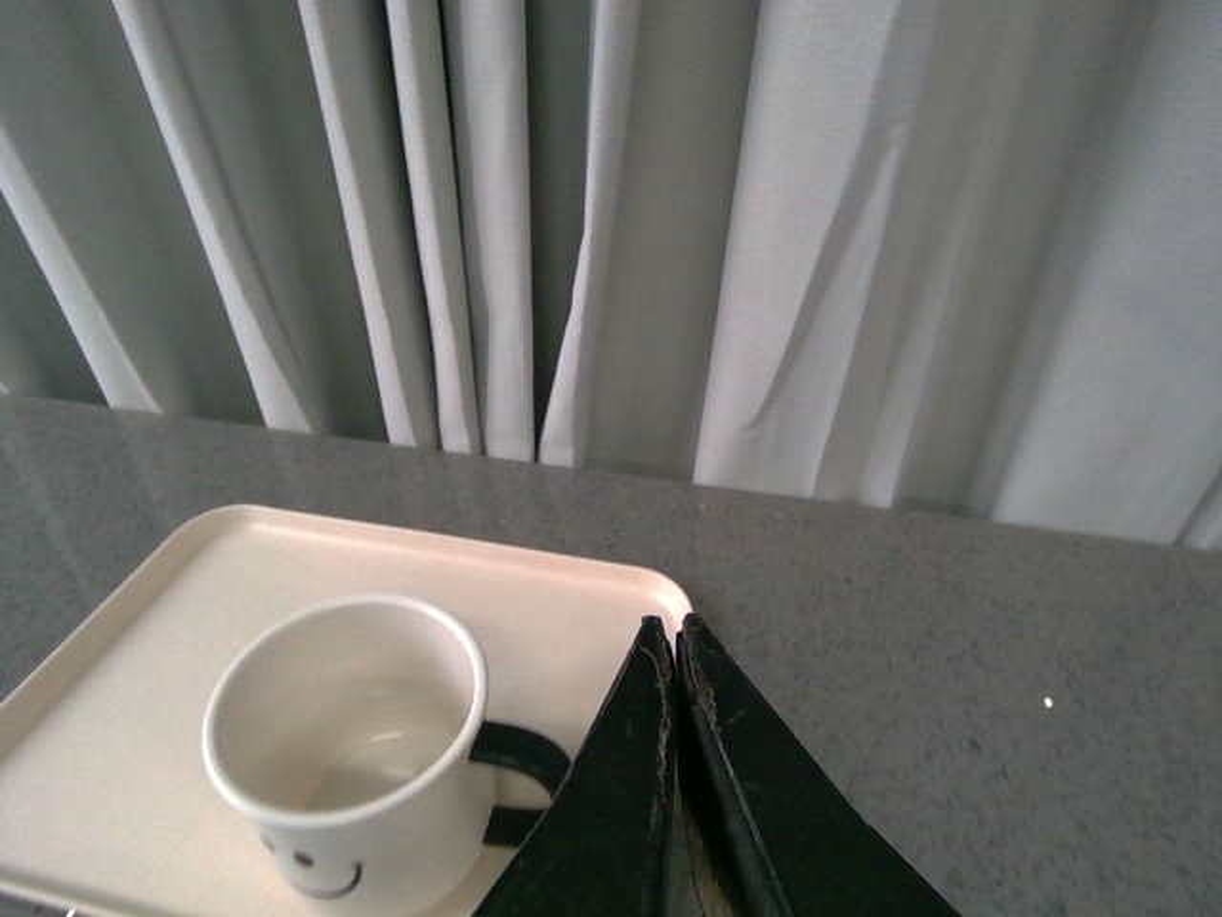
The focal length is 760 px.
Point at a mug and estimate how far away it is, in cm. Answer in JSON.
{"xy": [346, 730], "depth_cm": 32.6}
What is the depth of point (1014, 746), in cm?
34.2
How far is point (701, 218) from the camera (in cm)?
41.4
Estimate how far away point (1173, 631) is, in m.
0.398
